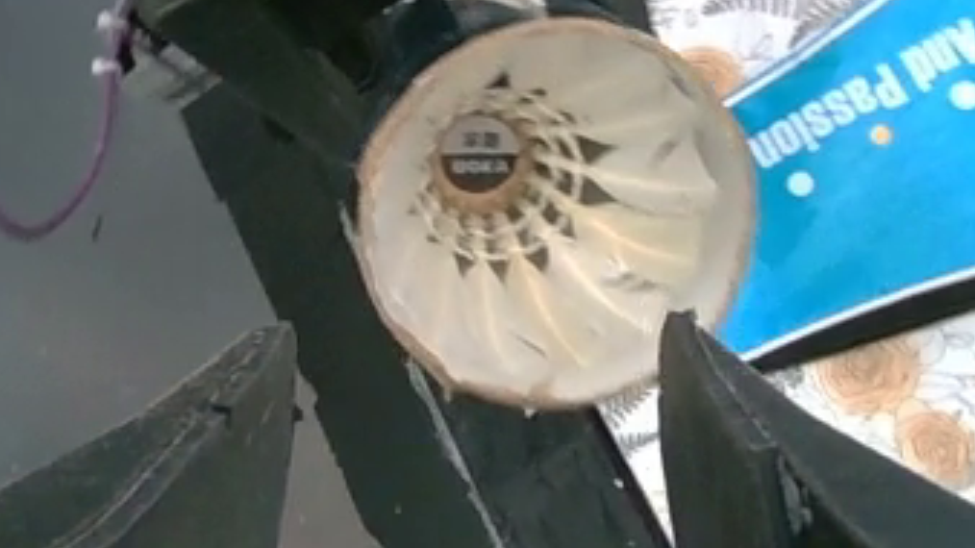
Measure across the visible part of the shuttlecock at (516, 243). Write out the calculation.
Actual size ≈ 6.4 cm
Endpoints: (405, 346), (697, 79)
Size in the image = √((697 - 405)² + (346 - 79)²) = 396 px
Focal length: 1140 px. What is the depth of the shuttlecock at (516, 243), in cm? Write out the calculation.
Depth = focal length × actual size / size in the image = 1140 × 6.4 / 396 = 18.4 cm
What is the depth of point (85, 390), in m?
0.602
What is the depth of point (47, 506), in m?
0.086
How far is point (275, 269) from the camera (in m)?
0.581
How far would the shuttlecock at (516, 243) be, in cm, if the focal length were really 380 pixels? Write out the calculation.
Depth = focal length × actual size / size in the image = 380 × 6.4 / 396 = 6.1 cm
